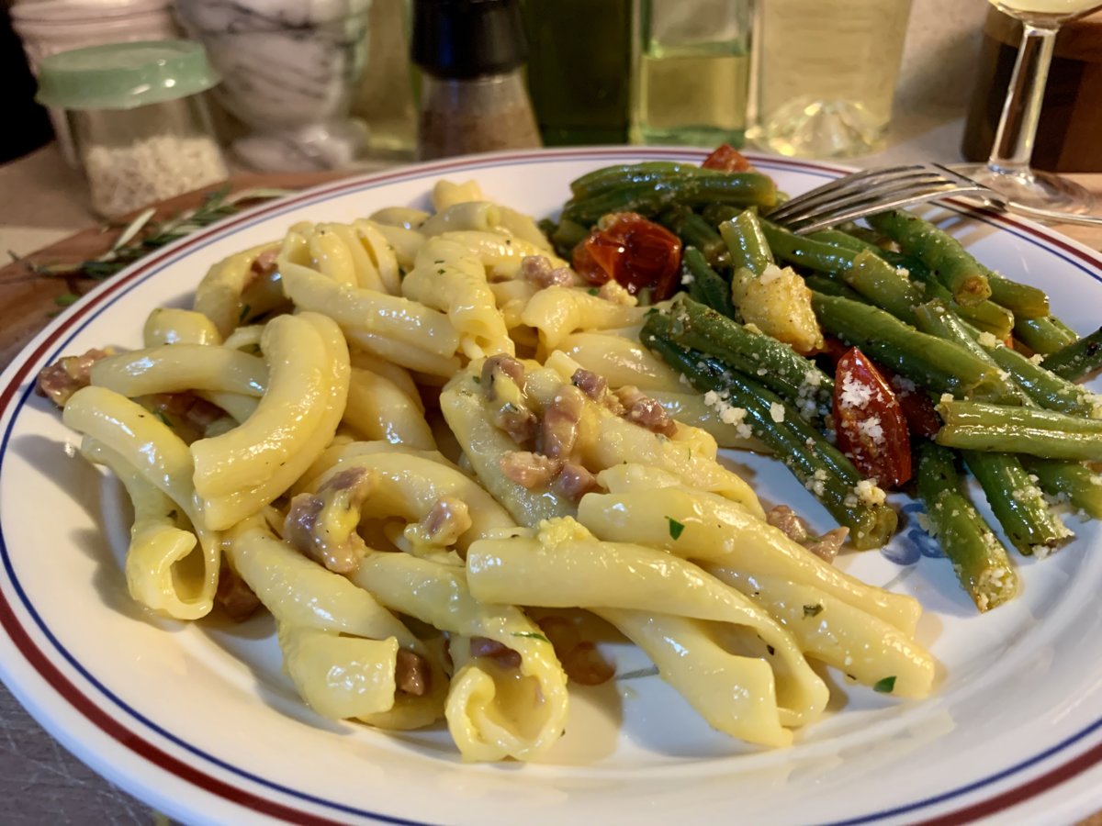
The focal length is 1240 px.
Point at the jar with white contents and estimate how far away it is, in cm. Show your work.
Pixel: (137, 120)
Endpoints: (82, 50), (192, 188)
Apparent size = √((192 - 82)² + (188 - 50)²) = 176 px
Actual size ≈ 7.6 cm
Distance from the camera = focal length · actual size / apparent size = 1240 · 7.6 / 176 = 53.5 cm
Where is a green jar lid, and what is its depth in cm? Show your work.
Pixel: (125, 75)
Endpoints: (39, 83), (208, 66)
Apparent size = √((208 - 39)² + (83 - 66)²) = 170 px
Actual size ≈ 6.7 cm
Distance from the camera = focal length · actual size / apparent size = 1240 · 6.7 / 170 = 48.9 cm
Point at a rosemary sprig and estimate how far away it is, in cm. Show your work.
Pixel: (158, 233)
Endpoints: (37, 273), (287, 189)
Apparent size = √((287 - 37)² + (273 - 189)²) = 264 px
Actual size ≈ 10.1 cm
Distance from the camera = focal length · actual size / apparent size = 1240 · 10.1 / 264 = 47.4 cm
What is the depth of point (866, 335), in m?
0.37
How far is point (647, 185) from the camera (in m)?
0.44
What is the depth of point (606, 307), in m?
0.40
